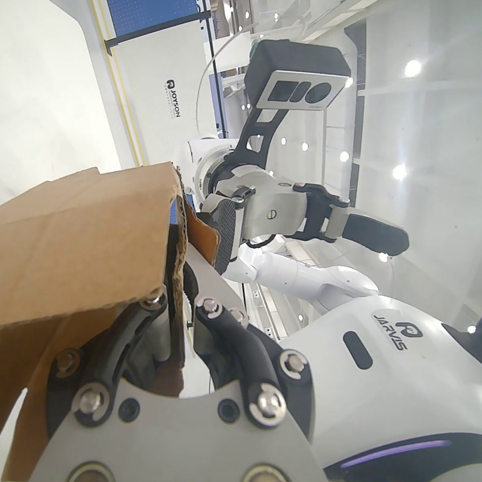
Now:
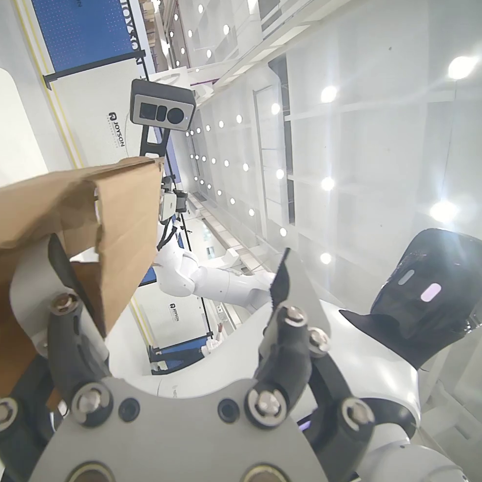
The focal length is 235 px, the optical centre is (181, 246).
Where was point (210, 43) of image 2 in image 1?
[278, 5]
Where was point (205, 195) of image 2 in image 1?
hidden
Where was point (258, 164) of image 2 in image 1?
[319, 144]
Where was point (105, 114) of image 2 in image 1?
[163, 82]
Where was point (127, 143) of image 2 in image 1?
[183, 113]
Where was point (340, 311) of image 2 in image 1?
[443, 325]
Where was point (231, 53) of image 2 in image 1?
[302, 17]
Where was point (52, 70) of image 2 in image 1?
[113, 34]
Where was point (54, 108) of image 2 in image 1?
[112, 76]
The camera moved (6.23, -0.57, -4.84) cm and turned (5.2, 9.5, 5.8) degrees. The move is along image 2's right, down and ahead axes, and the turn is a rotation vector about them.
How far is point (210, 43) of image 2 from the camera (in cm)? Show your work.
Same point in image 1: (278, 5)
Lens distortion: too large to triangulate
Estimated depth ≈ 531.5 cm
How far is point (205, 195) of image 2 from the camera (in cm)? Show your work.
Same point in image 1: hidden, so can't triangulate
Estimated depth ≈ 802.2 cm
